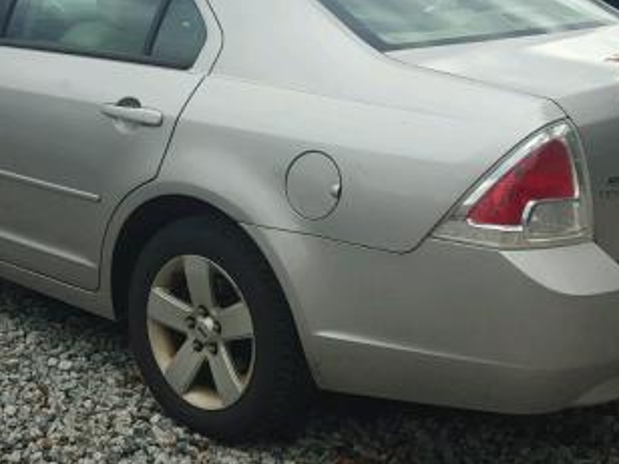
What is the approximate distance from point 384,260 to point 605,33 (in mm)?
1270

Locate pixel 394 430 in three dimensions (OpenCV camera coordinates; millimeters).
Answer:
(258, 603, 3976)

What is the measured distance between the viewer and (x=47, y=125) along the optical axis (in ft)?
13.4

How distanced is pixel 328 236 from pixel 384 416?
905mm

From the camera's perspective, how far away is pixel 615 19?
4.35 meters

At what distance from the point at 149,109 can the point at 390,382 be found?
3.57 ft

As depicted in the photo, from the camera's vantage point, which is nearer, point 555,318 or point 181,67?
point 555,318

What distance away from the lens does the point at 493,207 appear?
3.17 metres

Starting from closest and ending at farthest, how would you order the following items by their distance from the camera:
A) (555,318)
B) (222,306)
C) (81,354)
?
(555,318) → (222,306) → (81,354)

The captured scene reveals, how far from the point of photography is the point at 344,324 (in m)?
3.39

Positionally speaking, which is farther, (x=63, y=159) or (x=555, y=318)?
(x=63, y=159)

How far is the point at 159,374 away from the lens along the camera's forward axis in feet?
12.9

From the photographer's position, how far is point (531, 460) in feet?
12.5

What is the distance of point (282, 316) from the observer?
354cm

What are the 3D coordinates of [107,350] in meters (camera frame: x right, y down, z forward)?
(-0.71, 0.42, 4.56)

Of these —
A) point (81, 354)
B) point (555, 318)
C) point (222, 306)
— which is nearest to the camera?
point (555, 318)

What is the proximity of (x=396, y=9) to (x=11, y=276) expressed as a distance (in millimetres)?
1633

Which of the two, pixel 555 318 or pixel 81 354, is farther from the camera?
pixel 81 354

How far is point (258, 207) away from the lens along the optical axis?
3486 millimetres

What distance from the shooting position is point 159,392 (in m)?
3.96

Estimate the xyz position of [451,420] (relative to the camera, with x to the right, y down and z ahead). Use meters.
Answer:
(0.43, 0.58, 4.03)

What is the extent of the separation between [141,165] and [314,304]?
0.74m

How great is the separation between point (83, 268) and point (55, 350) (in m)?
0.56
